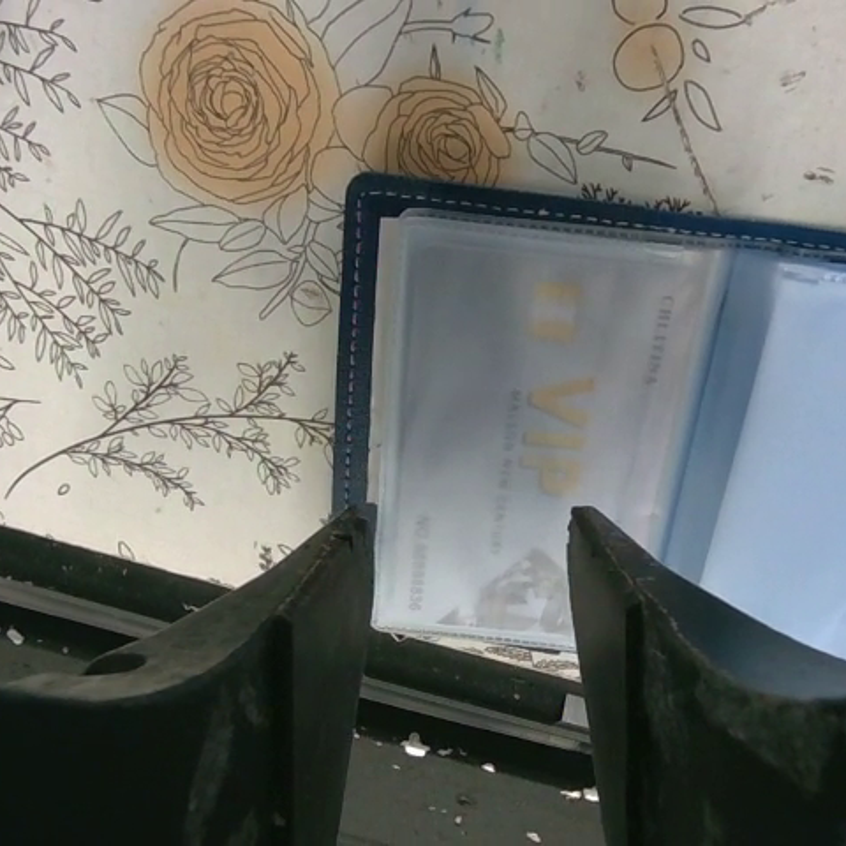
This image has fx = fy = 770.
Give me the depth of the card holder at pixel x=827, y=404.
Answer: 5.7 inches
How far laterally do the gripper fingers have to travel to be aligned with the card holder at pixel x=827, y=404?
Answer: right by 2.7 inches
